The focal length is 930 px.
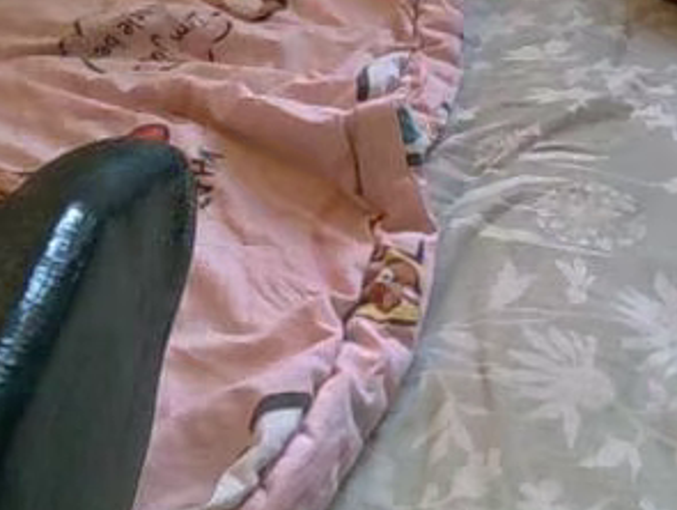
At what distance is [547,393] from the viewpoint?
0.556 meters

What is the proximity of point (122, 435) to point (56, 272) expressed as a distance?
0.021 meters

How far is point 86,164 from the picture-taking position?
0.281ft

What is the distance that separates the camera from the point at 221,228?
25.37 inches

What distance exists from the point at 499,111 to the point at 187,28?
29.4 centimetres

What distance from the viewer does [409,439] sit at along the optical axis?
0.531 meters

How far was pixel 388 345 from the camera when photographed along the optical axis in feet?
1.820

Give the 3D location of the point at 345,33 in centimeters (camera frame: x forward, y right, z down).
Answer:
(86.1, 0.7, -21.0)

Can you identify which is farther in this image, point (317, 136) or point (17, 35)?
point (17, 35)

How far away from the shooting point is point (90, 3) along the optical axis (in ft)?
2.914

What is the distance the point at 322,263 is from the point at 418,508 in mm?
186

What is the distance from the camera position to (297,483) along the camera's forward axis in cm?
45.2

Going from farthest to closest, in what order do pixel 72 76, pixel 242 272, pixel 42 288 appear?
pixel 72 76 > pixel 242 272 > pixel 42 288

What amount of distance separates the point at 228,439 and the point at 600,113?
482 mm

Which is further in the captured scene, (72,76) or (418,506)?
(72,76)

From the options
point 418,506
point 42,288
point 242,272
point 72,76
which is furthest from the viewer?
point 72,76

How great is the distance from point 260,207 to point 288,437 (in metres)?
0.231

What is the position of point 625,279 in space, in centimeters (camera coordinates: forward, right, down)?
(63.6, 20.2, 1.7)

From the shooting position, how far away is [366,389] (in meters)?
0.521

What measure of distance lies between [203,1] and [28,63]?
0.193 m

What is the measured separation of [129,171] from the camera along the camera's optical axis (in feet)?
0.287

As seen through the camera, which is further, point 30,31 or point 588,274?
point 30,31

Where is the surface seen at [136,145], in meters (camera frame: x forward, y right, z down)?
(0.096, -0.020, -0.011)
